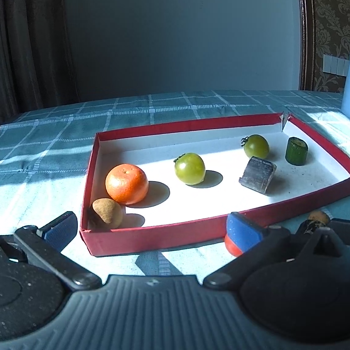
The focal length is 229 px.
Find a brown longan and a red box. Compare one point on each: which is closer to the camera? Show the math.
Brown longan: pixel (106, 215), depth ≈ 18.9 cm
Red box: pixel (159, 233), depth ≈ 16.5 cm
Depths: 16.5 < 18.9
Answer: red box
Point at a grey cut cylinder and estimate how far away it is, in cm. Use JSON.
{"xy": [257, 174], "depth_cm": 21.9}
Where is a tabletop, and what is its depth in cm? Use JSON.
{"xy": [6, 159], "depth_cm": 34.3}
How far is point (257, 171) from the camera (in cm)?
21.9
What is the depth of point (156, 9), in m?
0.97
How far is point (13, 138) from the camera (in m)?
0.43
